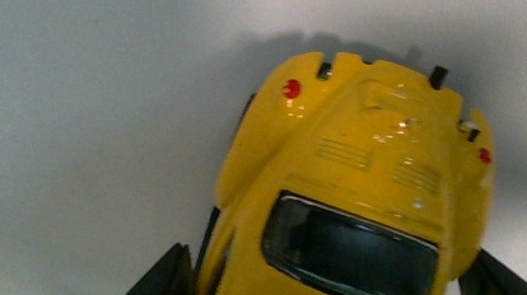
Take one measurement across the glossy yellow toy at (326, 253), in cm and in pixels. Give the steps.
True size ≈ 3.9 cm
Edge pixels: (212, 232), (452, 278)
Apparent size = √((452 − 212)² + (278 − 232)²) = 244 px
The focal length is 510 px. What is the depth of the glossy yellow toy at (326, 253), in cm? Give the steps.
Distance from the camera = focal length × true size / apparent size = 510 × 3.9 / 244 = 8.2 cm
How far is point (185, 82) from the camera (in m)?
0.104
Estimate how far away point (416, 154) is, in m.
0.077
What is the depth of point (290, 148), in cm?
7.9
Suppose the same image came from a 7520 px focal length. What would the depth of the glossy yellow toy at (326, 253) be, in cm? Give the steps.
Distance from the camera = focal length × true size / apparent size = 7520 × 3.9 / 244 = 120.2 cm
